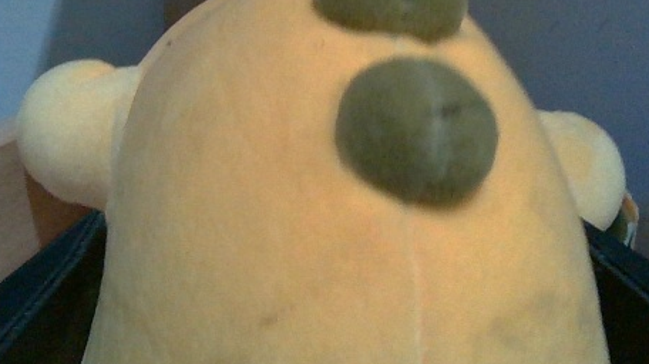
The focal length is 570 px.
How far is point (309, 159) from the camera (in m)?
0.069
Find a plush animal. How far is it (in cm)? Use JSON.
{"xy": [320, 242], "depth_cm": 6.5}
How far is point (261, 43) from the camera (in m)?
0.079
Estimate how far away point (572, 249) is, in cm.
7.9
